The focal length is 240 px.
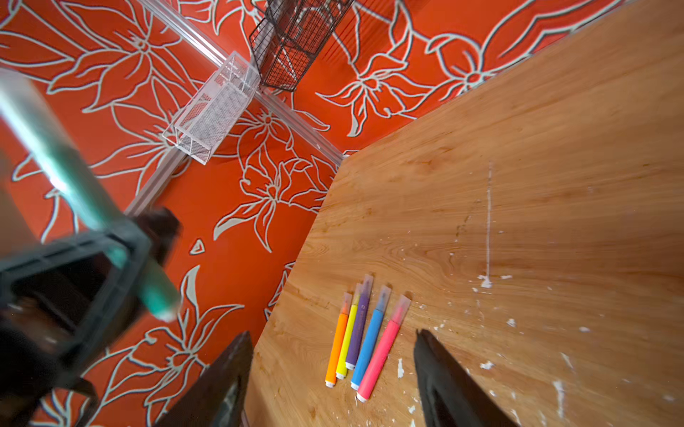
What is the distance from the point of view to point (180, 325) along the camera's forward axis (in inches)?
24.21

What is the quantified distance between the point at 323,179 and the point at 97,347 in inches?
30.89

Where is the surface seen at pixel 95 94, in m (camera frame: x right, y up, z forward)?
(-0.585, 0.257, 0.587)

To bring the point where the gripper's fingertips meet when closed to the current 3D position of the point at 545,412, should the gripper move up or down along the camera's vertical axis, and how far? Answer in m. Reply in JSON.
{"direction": "down", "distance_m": 0.096}

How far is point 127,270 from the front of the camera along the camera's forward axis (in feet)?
0.39

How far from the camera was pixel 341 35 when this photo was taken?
0.53 metres

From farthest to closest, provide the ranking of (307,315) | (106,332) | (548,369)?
(307,315), (548,369), (106,332)

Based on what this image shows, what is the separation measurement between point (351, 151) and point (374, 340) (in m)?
0.64

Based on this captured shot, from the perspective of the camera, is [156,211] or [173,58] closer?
[156,211]

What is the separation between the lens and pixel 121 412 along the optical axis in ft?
1.77

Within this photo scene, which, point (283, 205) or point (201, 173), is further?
point (283, 205)

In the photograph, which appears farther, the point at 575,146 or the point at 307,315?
the point at 307,315

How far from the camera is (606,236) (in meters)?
0.21

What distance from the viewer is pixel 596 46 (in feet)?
1.00

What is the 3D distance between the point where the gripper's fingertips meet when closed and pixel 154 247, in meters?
0.10

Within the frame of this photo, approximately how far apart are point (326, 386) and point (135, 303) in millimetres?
338

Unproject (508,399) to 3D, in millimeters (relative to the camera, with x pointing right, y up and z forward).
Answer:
(148, -153, 202)

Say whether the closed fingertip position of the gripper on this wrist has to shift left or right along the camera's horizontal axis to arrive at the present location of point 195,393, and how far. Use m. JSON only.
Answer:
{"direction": "left", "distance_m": 0.036}

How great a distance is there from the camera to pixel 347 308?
42.0 centimetres

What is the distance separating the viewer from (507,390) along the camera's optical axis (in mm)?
205

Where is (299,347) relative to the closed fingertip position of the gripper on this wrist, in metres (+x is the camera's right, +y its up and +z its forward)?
(-0.069, -0.217, 0.390)

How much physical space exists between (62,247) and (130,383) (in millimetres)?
665

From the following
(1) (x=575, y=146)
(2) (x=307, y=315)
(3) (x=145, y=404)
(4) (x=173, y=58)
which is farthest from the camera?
(4) (x=173, y=58)

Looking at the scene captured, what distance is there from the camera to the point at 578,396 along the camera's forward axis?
17.4 centimetres

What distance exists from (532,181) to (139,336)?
32.32 inches

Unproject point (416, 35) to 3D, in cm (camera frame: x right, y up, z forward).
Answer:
(16.1, 31.6, 47.0)

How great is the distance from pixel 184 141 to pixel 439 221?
64.6 centimetres
